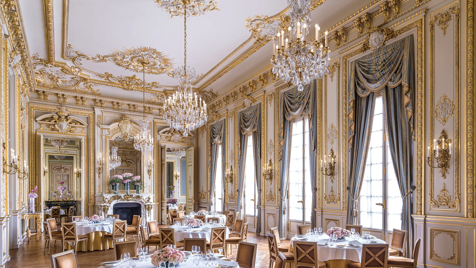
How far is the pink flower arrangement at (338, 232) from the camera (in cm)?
538.7
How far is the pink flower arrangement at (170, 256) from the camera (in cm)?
363.1
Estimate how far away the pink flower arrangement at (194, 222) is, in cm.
723.8
